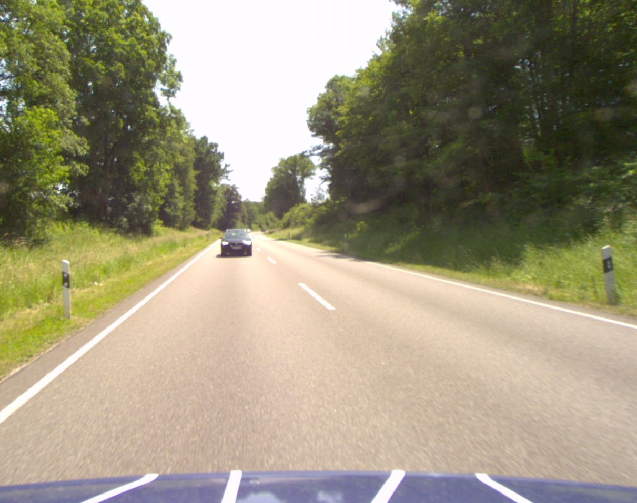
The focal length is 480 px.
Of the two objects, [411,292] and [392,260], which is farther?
[392,260]

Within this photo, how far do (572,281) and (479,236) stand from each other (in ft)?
28.9

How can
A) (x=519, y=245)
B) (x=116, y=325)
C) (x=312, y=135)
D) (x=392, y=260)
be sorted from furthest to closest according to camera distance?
1. (x=312, y=135)
2. (x=392, y=260)
3. (x=519, y=245)
4. (x=116, y=325)

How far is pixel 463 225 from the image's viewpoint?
86.7 ft

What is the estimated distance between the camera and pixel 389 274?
16.4 m

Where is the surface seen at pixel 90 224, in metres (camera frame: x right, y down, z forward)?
(-14.92, -1.74, 28.91)

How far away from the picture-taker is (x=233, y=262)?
22909 mm

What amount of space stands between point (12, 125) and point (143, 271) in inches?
294

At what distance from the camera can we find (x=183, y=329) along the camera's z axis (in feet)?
25.5

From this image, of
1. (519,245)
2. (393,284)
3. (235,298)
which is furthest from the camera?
(519,245)

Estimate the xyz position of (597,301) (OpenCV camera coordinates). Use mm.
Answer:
(5602, 1011, 11210)

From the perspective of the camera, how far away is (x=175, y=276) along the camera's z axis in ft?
54.3

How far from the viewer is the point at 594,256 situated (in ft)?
52.6

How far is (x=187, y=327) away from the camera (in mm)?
7990

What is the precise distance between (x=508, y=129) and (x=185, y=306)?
76.2 ft

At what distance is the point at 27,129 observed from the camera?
633 inches

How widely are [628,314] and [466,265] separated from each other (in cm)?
888

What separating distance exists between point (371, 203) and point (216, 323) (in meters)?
51.0

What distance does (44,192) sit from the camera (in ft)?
63.1

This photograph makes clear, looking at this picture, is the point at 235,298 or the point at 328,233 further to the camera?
the point at 328,233

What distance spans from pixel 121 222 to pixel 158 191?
4308mm

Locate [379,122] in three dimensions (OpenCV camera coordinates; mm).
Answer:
(4753, -11166, 42522)

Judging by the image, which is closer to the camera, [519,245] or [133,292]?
[133,292]
